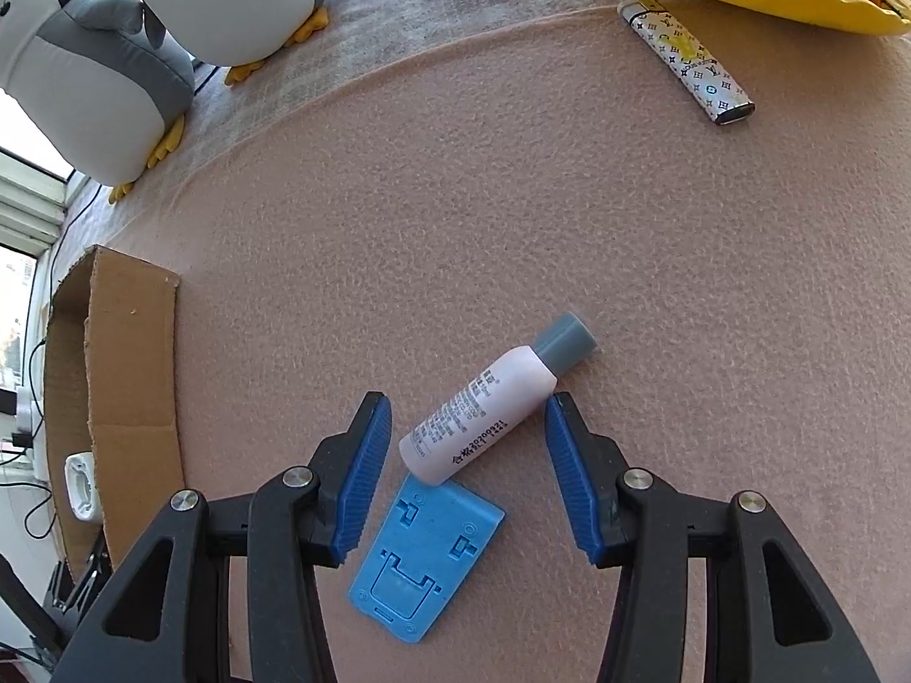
Question: Would pulling the small white bottle at (485, 412) toward the patterned white bar mean dragging it to the left in the image?
Answer: no

Question: From the camera's view, a person staring at the patterned white bar hears 'look at the small white bottle at (485, 412)'. Which way do they turn, left or right?
Answer: left

